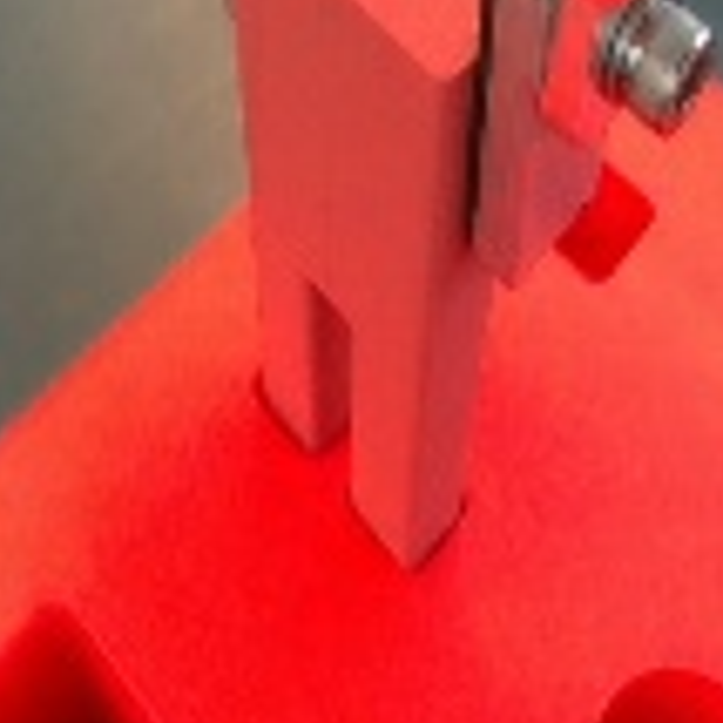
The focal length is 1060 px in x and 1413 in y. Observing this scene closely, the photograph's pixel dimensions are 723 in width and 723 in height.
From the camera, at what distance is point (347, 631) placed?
18.7 centimetres

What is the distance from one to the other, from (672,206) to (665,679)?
0.272 ft

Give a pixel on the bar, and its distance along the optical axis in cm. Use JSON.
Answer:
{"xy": [361, 226], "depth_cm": 14.3}

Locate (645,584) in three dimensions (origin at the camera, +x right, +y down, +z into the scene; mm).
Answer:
(52, 31, 196)

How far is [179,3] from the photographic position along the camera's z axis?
31.9 cm

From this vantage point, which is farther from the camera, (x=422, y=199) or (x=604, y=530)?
(x=604, y=530)

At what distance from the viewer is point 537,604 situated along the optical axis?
19.3cm

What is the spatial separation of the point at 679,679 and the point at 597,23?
11.5cm

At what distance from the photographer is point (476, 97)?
11.9 centimetres

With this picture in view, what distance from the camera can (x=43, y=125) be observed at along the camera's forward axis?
0.294 m

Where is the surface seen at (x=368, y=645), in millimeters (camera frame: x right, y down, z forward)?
(1, 37, 187)

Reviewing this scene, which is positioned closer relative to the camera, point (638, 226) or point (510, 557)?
point (510, 557)

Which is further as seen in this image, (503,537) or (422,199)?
(503,537)

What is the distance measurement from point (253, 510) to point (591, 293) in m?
0.081

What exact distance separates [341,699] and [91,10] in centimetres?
19.7

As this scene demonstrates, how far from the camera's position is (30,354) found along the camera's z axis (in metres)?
0.263

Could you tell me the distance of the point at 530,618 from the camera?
7.54 inches

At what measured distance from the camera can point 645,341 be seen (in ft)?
0.720
